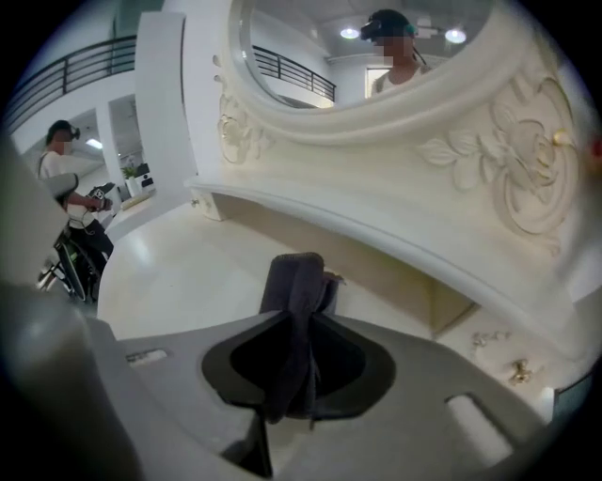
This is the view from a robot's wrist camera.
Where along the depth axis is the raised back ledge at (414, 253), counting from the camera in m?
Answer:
0.070 m
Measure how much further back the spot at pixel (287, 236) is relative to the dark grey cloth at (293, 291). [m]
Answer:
0.128 m
